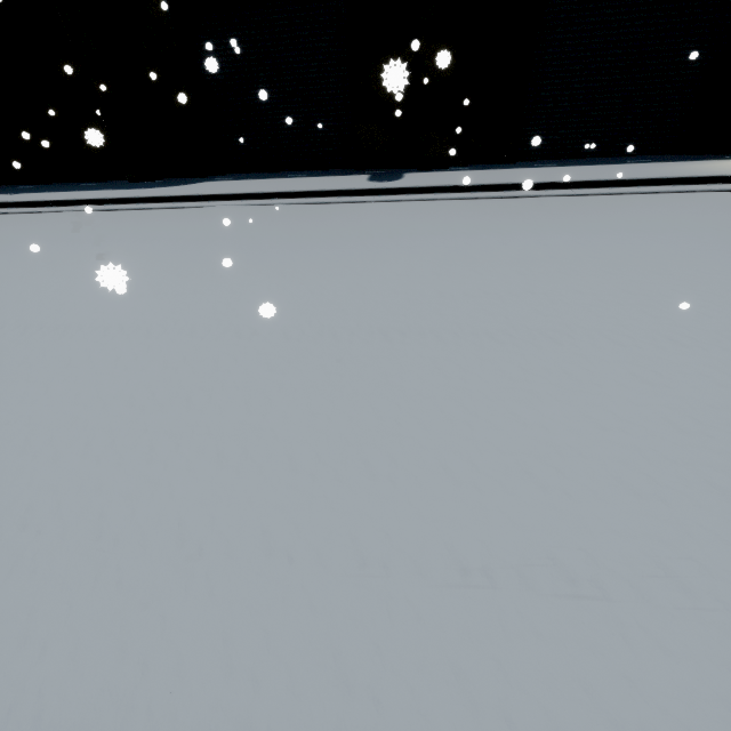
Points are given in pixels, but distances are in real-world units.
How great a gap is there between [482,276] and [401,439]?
3536 mm

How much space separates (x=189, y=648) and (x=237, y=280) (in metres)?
5.18

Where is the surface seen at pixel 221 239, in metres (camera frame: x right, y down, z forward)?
(-3.15, -2.75, 7.96)

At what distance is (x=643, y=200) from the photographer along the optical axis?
27.5 ft

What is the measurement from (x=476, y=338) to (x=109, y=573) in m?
3.96

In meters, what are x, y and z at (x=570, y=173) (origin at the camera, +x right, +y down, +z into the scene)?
(5.53, -5.19, 9.85)

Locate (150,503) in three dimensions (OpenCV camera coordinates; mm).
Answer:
(-1662, 1063, 2822)

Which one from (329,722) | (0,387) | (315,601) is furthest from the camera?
(0,387)

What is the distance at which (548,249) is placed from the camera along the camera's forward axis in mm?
6395

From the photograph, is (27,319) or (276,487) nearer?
(276,487)

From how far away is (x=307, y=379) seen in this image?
3.91m

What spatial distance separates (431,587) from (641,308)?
14.6 ft

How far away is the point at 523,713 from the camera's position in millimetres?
1773

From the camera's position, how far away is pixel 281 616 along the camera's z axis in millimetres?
2162

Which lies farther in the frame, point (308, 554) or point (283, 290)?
point (283, 290)

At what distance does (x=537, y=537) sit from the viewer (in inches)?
95.9

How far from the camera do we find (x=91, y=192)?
462 inches

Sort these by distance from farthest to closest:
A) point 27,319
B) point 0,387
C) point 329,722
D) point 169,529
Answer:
1. point 27,319
2. point 0,387
3. point 169,529
4. point 329,722

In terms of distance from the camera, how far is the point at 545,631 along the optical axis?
202cm

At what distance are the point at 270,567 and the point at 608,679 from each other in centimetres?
195

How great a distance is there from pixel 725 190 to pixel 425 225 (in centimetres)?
724

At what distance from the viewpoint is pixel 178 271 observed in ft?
21.7

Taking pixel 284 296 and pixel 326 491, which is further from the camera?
pixel 284 296
